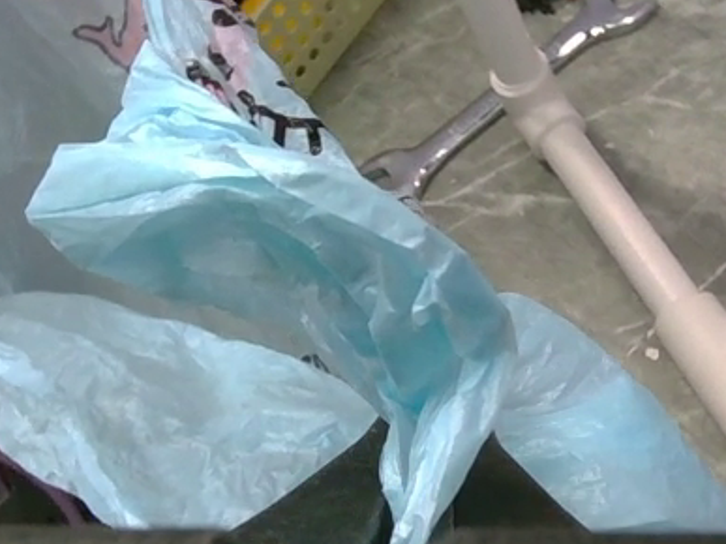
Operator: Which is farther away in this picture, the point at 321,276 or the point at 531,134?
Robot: the point at 531,134
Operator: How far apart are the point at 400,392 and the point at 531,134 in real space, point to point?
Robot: ~38.1 centimeters
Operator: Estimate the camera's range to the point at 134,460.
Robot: ~15.4 centimeters
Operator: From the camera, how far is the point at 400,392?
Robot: ~9.1 centimeters
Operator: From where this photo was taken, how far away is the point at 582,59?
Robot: ~48.7 centimeters
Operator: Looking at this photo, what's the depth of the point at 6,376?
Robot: ~16.8 centimeters
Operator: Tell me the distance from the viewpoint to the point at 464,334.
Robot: ~8.6 centimeters
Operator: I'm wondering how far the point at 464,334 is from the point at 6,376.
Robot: ~11.6 centimeters
